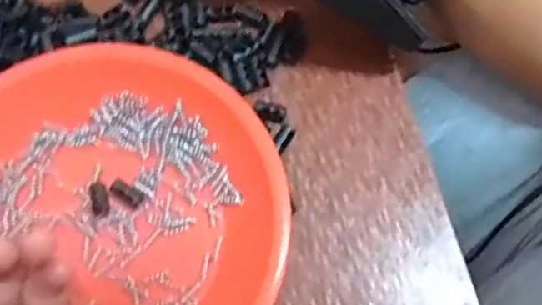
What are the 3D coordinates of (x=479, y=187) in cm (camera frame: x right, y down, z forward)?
(13.7, 2.3, 37.5)

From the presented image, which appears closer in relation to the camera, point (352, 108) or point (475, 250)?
point (352, 108)

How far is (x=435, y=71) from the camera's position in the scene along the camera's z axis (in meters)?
0.368

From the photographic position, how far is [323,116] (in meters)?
0.341

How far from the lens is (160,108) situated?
13.09 inches

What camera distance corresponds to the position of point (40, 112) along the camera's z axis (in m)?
0.333

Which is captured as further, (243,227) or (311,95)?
(311,95)

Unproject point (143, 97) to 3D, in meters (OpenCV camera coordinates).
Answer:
(-0.071, -0.031, 0.333)

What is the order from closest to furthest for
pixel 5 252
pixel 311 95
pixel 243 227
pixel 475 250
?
1. pixel 5 252
2. pixel 243 227
3. pixel 311 95
4. pixel 475 250

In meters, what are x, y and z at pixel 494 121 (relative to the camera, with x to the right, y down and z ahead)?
(0.143, -0.020, 0.367)

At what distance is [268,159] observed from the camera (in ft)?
1.007

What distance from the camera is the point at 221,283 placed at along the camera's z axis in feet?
1.000

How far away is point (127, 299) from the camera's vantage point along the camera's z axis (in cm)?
30.7

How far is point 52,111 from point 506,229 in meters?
0.293

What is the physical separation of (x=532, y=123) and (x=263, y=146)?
0.178 metres

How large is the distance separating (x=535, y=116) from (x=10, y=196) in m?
0.315

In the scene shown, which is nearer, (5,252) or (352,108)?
(5,252)

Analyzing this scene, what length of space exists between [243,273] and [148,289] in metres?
0.052

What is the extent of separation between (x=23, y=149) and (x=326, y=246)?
0.176 metres

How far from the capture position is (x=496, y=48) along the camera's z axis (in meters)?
0.321

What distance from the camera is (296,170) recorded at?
33.3 cm

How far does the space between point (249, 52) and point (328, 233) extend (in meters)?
0.116

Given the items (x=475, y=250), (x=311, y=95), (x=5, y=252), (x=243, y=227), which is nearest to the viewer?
(x=5, y=252)
